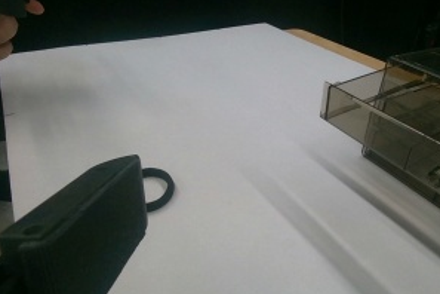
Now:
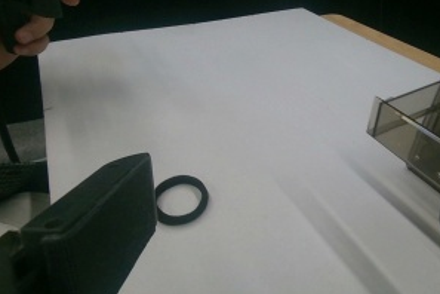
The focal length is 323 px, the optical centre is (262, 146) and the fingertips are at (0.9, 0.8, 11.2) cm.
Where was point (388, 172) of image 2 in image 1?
[346, 160]
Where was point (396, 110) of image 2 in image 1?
[346, 93]
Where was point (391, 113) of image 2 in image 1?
[342, 96]
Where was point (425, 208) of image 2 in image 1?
[382, 190]
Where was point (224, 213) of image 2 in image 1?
[190, 200]
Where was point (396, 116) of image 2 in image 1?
[346, 99]
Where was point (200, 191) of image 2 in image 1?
[165, 182]
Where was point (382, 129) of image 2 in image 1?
[334, 113]
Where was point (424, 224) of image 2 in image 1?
[383, 206]
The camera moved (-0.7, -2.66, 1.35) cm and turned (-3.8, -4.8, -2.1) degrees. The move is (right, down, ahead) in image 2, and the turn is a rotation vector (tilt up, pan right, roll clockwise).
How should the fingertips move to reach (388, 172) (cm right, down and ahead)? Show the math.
Match in image 1: (346, 160)
Lens distortion: small
Without the rotation = (346, 160) rotated by (3.8, 4.8, 2.1) degrees = (375, 142)
Disparity in y = 142 − 172 = -30 px
Pixels from centre = 142 − 146 = -4 px
Depth = (focal length × move down − pixels from centre × move ahead) / disparity = (323 × (-2.66) − (-4) × 1.35) / (-30) = (-859.18 − (-5.4)) / (-30) = -853.78 / (-30) = 28.5 cm
Right of the camera = (x − centre x) × depth / focal length = (388 − 262) × 28.5 / 323 = 11.1 cm
Down from the camera = (y − centre y) × depth / focal length = (172 − 146) × 28.5 / 323 = 2.3 cm
Offset = (right, down, depth) − fingertips = (11.1, 2.3, 28.5) − (0.9, 0.8, 11.2) = (10.2, 1.5, 17.3) cm
Between the fingers? no
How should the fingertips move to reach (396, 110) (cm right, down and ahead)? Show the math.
Match in image 1: (346, 93)
Lens distortion: small
Without the rotation = (346, 93) rotated by (3.8, 4.8, 2.1) degrees = (379, 73)
Disparity in y = 73 − 110 = -37 px
Pixels from centre = 73 − 146 = -73 px
Depth = (focal length × move down − pixels from centre × move ahead) / disparity = (323 × (-2.66) − (-73) × 1.35) / (-37) = (-859.18 − (-98.55)) / (-37) = -760.63 / (-37) = 20.6 cm
Right of the camera = (x − centre x) × depth / focal length = (396 − 262) × 20.6 / 323 = 8.5 cm
Down from the camera = (y − centre y) × depth / focal length = (110 − 146) × 20.6 / 323 = -2.3 cm
Offset = (right, down, depth) − fingertips = (8.5, -2.3, 20.6) − (0.9, 0.8, 11.2) = (7.6, -3.1, 9.4) cm
Between the fingers? no
